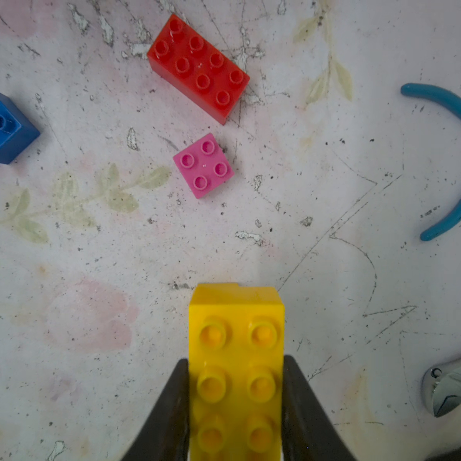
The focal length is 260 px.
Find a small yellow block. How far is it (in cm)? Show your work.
Pixel: (236, 315)
Edges: (189, 372), (282, 372)
Size in the image = 282 - 189 = 93 px
True size ≈ 3.1 cm
Depth = focal length * true size / size in the image = 260 * 3.1 / 93 = 8.7 cm
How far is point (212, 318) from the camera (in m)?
0.083
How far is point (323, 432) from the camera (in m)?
0.062
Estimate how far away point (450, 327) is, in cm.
23.1
